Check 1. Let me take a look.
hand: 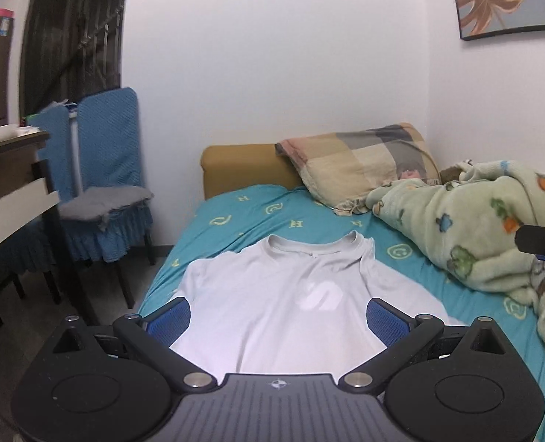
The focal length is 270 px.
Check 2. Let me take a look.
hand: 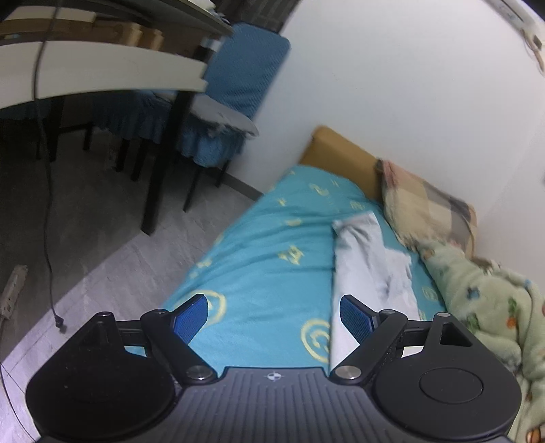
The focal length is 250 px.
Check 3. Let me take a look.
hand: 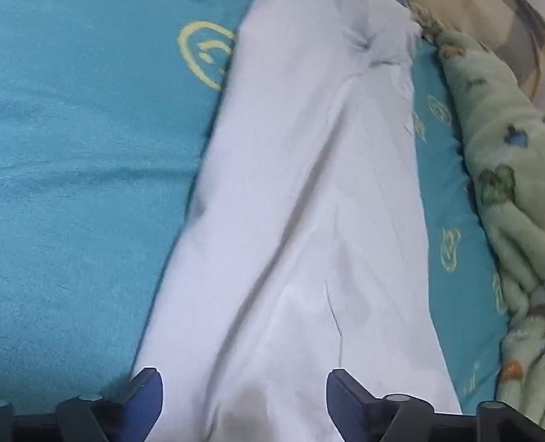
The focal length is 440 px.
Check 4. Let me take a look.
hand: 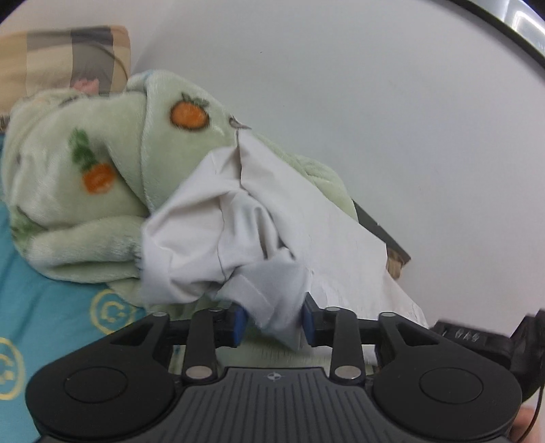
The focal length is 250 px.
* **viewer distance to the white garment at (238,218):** 0.137 metres.
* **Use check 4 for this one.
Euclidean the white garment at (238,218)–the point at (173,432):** 0.111 metres.
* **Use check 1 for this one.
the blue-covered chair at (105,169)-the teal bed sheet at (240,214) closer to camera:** The teal bed sheet.
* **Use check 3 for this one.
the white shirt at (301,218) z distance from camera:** 0.292 metres.
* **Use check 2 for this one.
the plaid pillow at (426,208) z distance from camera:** 0.984 metres.
